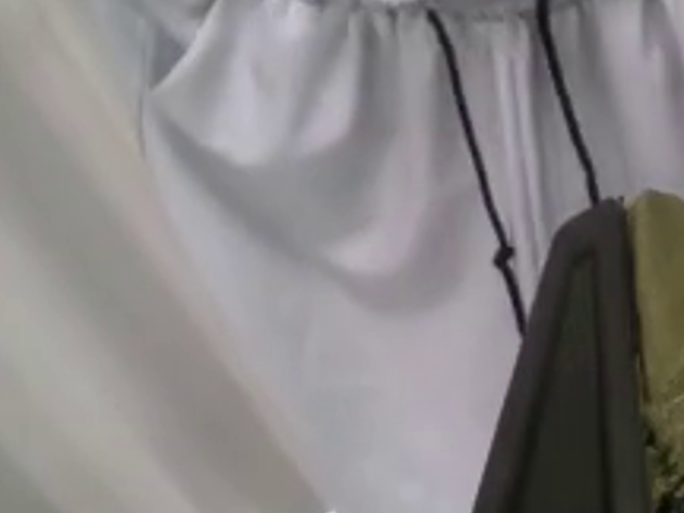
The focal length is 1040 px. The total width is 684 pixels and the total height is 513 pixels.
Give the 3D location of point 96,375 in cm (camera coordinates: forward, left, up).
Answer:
(119.0, 25.9, -13.1)

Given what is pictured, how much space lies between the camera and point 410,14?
44.3 cm

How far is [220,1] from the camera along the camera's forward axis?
1.665ft

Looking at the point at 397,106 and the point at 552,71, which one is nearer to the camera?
the point at 552,71

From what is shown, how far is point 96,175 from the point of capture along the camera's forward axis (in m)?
1.084

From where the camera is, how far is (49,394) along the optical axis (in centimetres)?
118.6

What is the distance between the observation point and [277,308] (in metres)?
0.659

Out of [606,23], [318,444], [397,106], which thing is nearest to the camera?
[606,23]

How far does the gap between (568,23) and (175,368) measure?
2.881 ft

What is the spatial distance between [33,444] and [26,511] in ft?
0.303

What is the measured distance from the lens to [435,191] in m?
0.527

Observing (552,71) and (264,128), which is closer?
(552,71)

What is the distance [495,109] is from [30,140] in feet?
2.310

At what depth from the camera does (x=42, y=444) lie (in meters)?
1.213

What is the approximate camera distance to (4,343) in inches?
45.04

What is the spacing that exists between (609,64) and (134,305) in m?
0.832

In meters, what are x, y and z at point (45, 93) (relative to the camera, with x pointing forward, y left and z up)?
(1.035, 0.270, 0.153)

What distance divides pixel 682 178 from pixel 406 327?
0.814ft

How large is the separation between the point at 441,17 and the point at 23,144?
0.703 meters

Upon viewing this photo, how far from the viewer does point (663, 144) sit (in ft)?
1.357

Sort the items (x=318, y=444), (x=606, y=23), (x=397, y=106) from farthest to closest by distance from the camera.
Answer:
(x=318, y=444) > (x=397, y=106) > (x=606, y=23)

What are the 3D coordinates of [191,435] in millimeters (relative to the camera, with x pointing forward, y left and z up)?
(1265, 169, -212)
